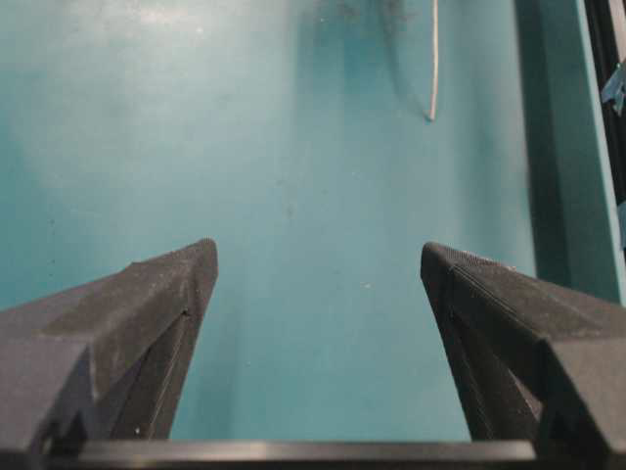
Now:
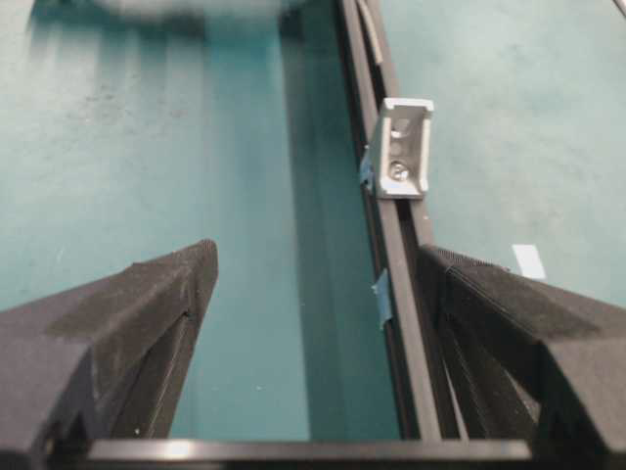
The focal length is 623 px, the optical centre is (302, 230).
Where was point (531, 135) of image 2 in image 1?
out of view
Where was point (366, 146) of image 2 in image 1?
[617, 64]
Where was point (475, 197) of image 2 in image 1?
out of view
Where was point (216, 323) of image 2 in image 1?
[451, 229]
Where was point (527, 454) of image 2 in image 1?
on the gripper
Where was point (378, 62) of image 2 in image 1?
out of view
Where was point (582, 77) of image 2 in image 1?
out of view
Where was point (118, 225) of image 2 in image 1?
[358, 128]
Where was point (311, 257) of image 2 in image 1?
[542, 173]
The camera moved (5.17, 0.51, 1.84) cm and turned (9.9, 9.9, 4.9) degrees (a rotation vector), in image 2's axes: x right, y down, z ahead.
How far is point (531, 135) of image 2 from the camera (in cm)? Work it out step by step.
Match in image 1: out of view, so can't triangulate
Depth by eye ~ 33.3 cm
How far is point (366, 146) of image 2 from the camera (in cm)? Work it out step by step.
Match in image 1: (617, 64)
Lens distortion: small
Corrected for the turn = (617, 64) rotated by (-9.9, -9.9, -4.9) degrees = (475, 163)
Disparity in x = 475 - 366 = 109 px
Pixels from centre = 475 - 302 = 173 px
Depth = (focal length * move right - pixels from centre * move ahead) / disparity = (623 * 5.17 - 173 * 1.84) / 109 = (3220.91 - 318.32) / 109 = 2902.59 / 109 = 26.6 cm
